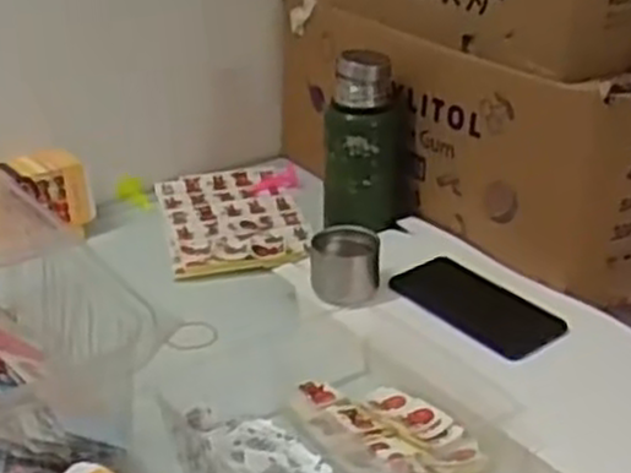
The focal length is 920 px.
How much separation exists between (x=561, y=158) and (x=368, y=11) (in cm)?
31.3

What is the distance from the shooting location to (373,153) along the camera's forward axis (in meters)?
0.933

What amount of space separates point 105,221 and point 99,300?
1.254 ft

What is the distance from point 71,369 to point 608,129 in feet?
1.621

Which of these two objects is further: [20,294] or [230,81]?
[230,81]

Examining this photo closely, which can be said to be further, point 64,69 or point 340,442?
point 64,69

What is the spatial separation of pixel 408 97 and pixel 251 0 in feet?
1.229

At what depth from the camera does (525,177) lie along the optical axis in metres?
0.852

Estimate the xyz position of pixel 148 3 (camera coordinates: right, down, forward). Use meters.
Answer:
(-0.222, -0.312, 1.234)

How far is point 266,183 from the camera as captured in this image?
3.756 feet

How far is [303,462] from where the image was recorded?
68.0 cm

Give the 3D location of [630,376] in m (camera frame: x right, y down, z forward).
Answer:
(0.248, 0.110, 0.722)

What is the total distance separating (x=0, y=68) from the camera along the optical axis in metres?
1.193

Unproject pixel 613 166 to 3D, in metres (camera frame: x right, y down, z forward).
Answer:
(0.263, -0.062, 0.811)

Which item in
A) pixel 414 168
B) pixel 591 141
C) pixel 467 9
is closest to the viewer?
pixel 591 141

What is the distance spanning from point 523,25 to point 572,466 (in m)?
0.410

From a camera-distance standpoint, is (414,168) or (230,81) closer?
(414,168)

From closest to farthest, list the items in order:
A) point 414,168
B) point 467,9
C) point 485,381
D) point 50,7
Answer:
point 485,381 < point 467,9 < point 414,168 < point 50,7

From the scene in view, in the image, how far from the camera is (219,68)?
1241 millimetres

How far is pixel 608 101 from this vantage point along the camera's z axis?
2.551ft

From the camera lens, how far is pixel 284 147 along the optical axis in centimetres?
122.8

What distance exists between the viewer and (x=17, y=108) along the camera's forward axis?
1.201m

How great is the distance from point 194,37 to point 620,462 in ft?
2.705
